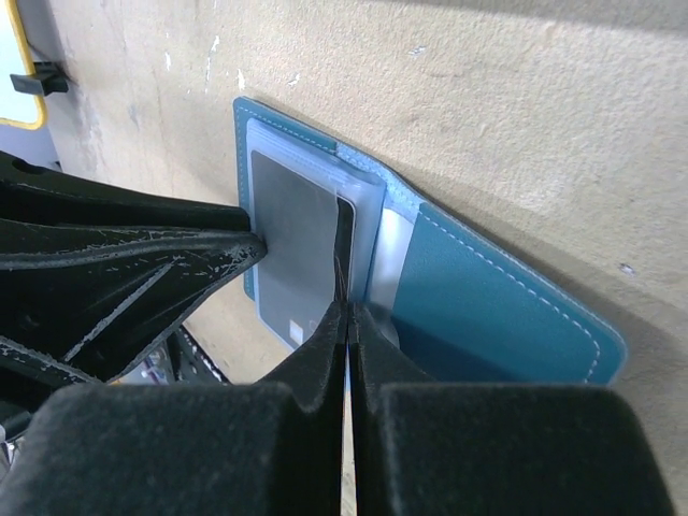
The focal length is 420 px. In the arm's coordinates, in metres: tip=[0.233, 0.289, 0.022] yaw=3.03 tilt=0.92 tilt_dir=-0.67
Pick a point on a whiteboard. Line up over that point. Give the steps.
Whiteboard: at (23, 110)
Going straight down, the gripper lands at: (372, 296)
Error right in the image ≈ -0.392 m
Error up in the image ≈ 0.040 m
Image right, in the arm's axes = (cos(yaw), sin(yaw)) = (cos(3.03), sin(3.03)) = (-0.994, 0.111)
Image up, in the arm's axes = (-sin(yaw), cos(yaw)) = (-0.111, -0.994)
Move = error right × image right + error up × image up = -0.392 × (-0.994, 0.111) + 0.040 × (-0.111, -0.994) = (0.385, -0.083) m
Goal = tip + move = (0.233, 0.289) + (0.385, -0.083) = (0.618, 0.206) m
Distance to move = √(0.385² + (-0.083)²) = 0.394 m
Lined up before moving (within 0.02 m)? 0.394 ≥ 0.02, so no
